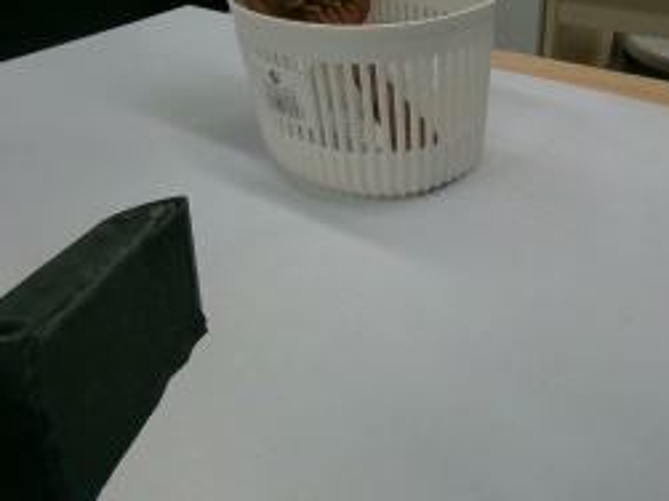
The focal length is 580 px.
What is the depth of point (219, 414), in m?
0.21
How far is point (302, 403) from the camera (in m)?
0.21
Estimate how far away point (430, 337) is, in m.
0.24
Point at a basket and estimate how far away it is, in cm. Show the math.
Location: (371, 91)
Edges: (249, 72), (492, 12)
Apparent span = √((492 - 249)² + (72 - 12)²) = 250 px
Physical span ≈ 13.6 cm
Distance = focal length · physical span / apparent span = 580 · 13.6 / 250 = 31.6 cm
